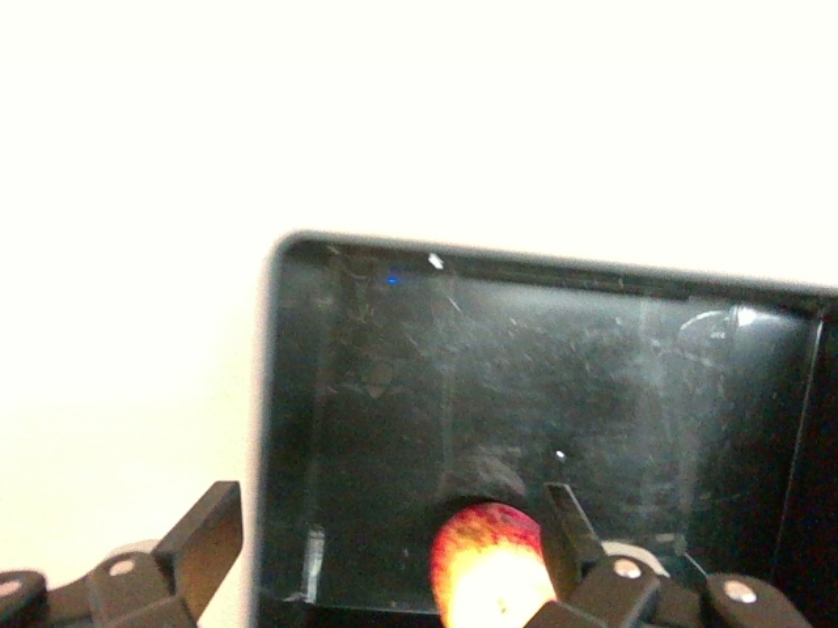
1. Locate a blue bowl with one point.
This photo doesn't show any blue bowl.
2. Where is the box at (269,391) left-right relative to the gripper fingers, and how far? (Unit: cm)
Measured sideways from the fingers, the position of the box at (269,391) is 5.4 centimeters left.
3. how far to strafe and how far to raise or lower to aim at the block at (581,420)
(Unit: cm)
I don't see the block anywhere in the frame.
